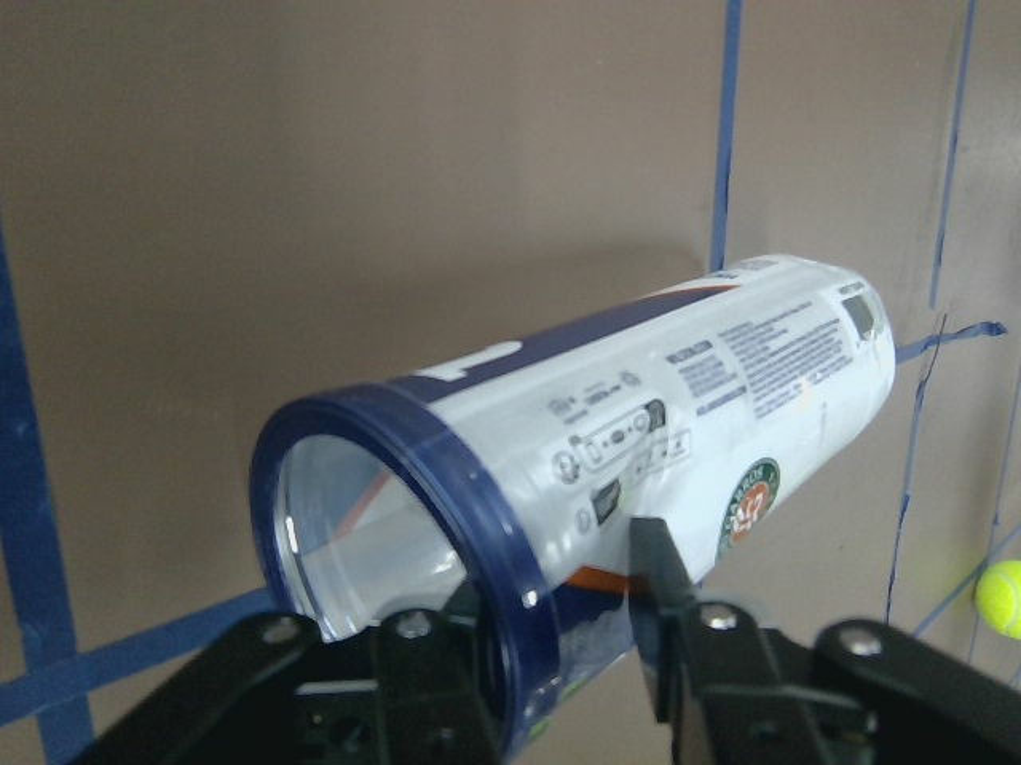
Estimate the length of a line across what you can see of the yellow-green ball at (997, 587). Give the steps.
Physical span ≈ 6.3 cm
Endpoints: (997, 563), (997, 631)
Span in the image = 631 − 563 = 68 px
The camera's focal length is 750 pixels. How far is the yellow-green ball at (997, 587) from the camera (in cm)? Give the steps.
Distance = focal length × physical span ÷ span in the image = 750 × 6.3 ÷ 68 = 69.5 cm
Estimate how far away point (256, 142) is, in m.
0.162
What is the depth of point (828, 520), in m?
0.413
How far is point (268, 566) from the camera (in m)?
0.165
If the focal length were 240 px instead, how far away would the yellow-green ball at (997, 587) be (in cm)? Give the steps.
Distance = focal length × physical span ÷ span in the image = 240 × 6.3 ÷ 68 = 22.2 cm
